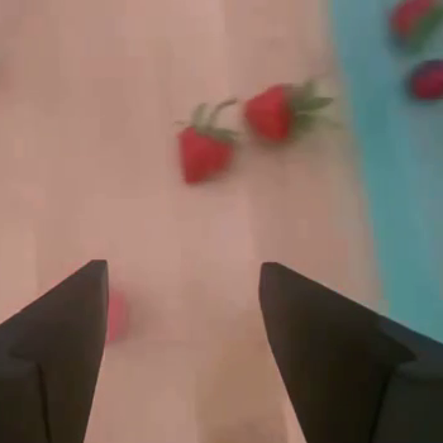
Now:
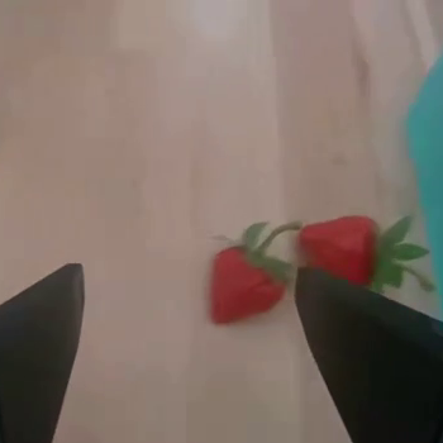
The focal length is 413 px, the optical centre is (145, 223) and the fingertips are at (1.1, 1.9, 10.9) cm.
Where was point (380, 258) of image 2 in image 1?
[295, 113]
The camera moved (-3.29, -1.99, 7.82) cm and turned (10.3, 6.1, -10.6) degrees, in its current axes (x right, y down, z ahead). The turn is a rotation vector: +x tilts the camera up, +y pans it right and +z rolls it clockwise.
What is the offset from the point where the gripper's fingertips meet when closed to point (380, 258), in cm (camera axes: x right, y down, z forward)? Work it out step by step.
In image 1: (295, 113)
Lens distortion: small
Without the rotation = (295, 113) rotated by (-10.3, -6.1, 10.6) degrees = (254, 215)
Shift in x = 254 - 380 = -126 px
Pixels from centre = 254 - 145 = 109 px
Depth = (focal length * move right - pixels from centre * move ahead) / shift = (413 * (-3.29) - 109 * 7.82) / (-126) = (-1358.77 - 852.38) / (-126) = -2211.15 / (-126) = 17.5 cm
Right of the camera = (x - centre x) * depth / focal length = (380 - 145) * 17.5 / 413 = 10.0 cm
Down from the camera = (y - centre y) * depth / focal length = (258 - 223) * 17.5 / 413 = 1.5 cm
Offset = (right, down, depth) - fingertips = (10.0, 1.5, 17.5) - (1.1, 1.9, 10.9) = (8.9, -0.4, 6.6) cm
Between the fingers? no
